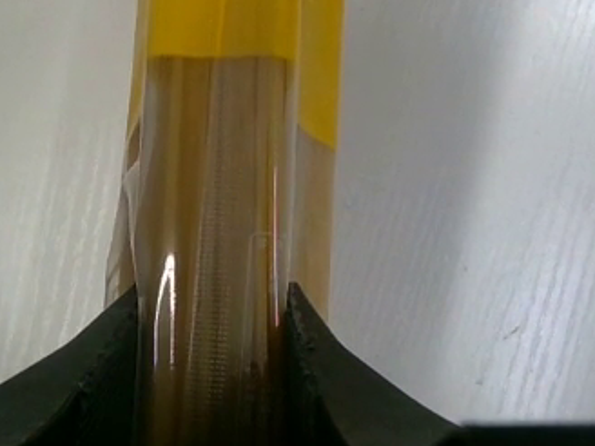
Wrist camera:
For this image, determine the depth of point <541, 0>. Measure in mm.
Its depth is about 219mm.

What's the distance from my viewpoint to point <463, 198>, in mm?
The depth is 224mm.

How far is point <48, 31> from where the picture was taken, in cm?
About 21.8cm from the camera.

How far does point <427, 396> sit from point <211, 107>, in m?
About 0.138m.

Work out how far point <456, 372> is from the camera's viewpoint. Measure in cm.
Roughly 22.9cm.

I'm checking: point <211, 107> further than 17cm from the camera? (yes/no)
No.

